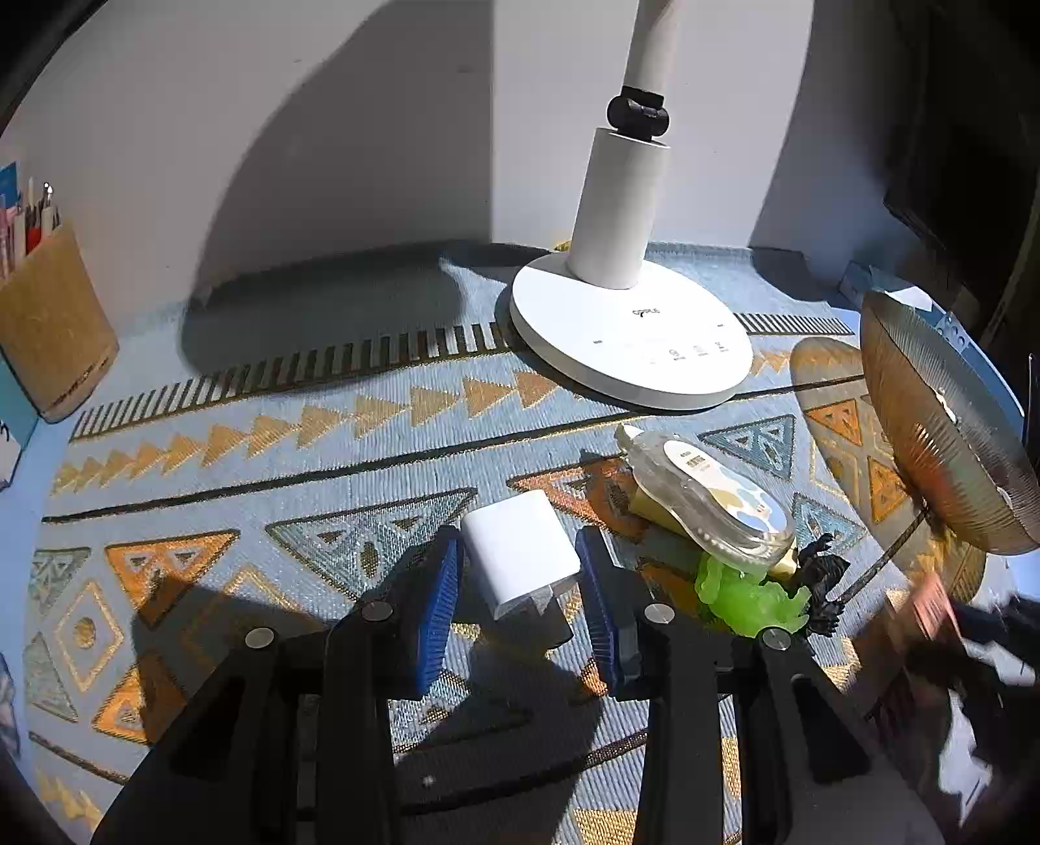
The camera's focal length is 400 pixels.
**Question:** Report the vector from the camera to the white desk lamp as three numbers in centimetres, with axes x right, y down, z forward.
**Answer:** (6.0, -6.1, 21.2)

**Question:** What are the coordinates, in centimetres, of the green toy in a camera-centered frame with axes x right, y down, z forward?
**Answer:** (7.9, 5.8, 10.9)

